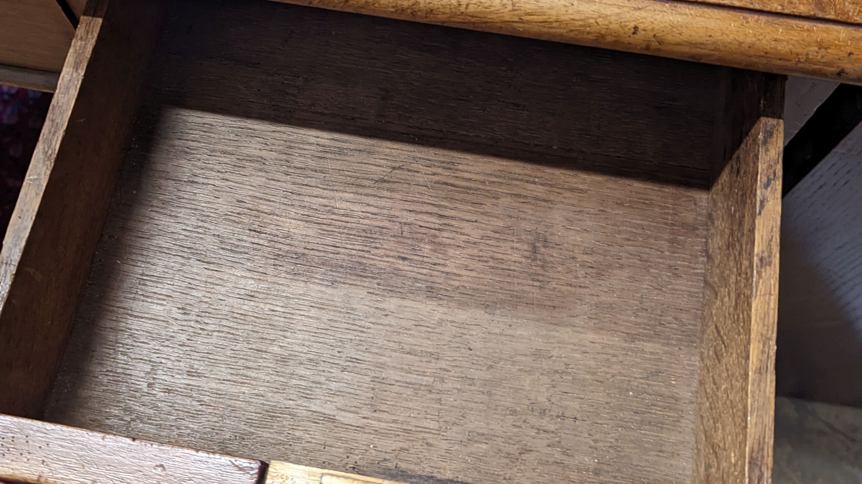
Checking: how far is the open drawer near (394, 295) from my camera right now?
20.0 in
